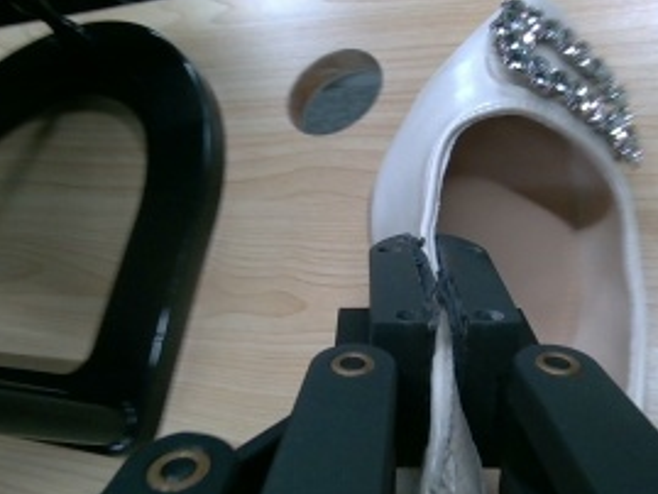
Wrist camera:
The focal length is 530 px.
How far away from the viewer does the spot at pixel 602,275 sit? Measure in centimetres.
Approximately 16.3 cm.
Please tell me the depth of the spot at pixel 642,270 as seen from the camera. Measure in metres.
It's 0.162 m away.
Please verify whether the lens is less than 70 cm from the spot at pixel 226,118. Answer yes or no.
Yes.
